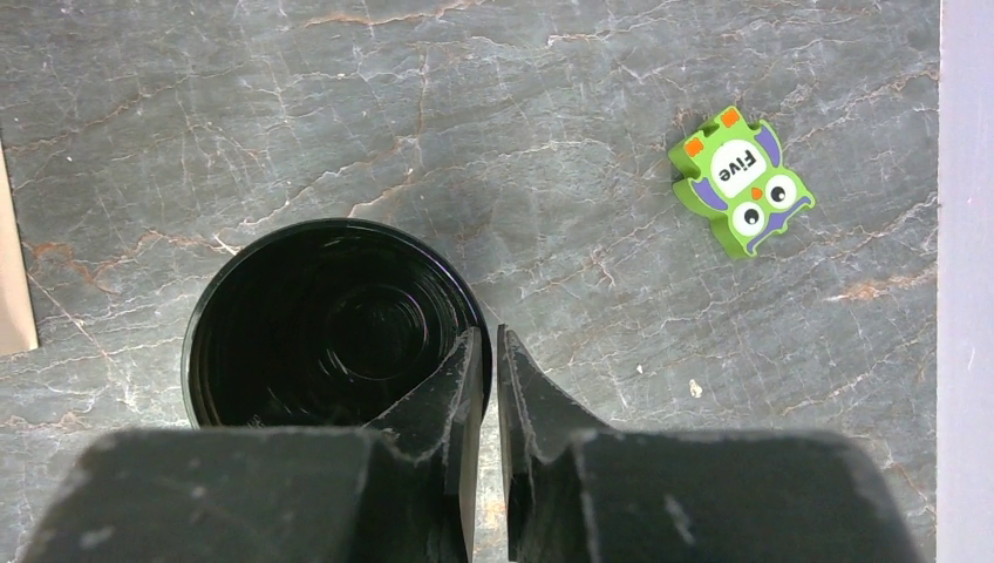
Q: If we only count the gripper's forward direction, how far is the green owl block from the fingertips?
(A) 82 mm
(B) 120 mm
A: (B) 120 mm
Q: Measured only along the gripper's pointing direction, how far away from the fingertips is the black cup?
(A) 71 mm
(B) 47 mm
A: (B) 47 mm
Q: How far should the hand move laterally to line up with the black cup?
(A) 66 mm left
(B) 66 mm right
A: (A) 66 mm left
Q: What is the lateral distance, with direction, from the gripper tips to the green owl block?
(A) 126 mm right
(B) 126 mm left
A: (A) 126 mm right
